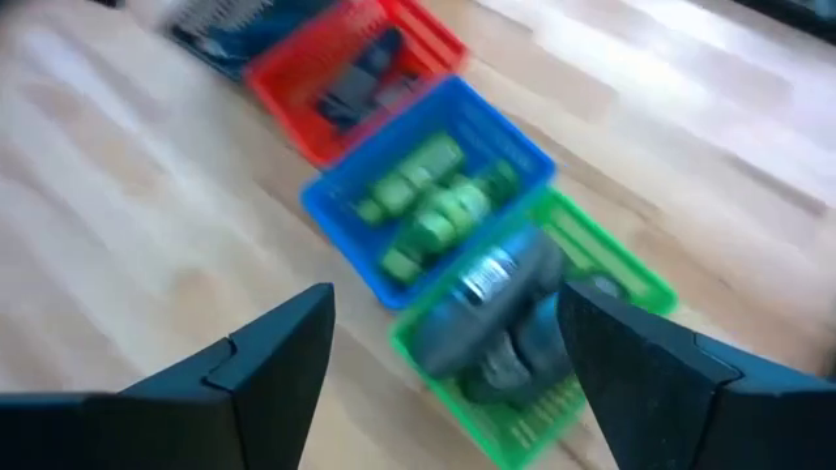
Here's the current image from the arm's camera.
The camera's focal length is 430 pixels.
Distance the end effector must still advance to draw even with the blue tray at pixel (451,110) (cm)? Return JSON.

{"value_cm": 26.5}

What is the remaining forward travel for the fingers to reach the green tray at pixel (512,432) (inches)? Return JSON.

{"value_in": 4.9}

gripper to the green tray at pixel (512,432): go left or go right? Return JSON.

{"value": "right"}

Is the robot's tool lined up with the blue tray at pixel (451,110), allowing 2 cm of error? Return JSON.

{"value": false}

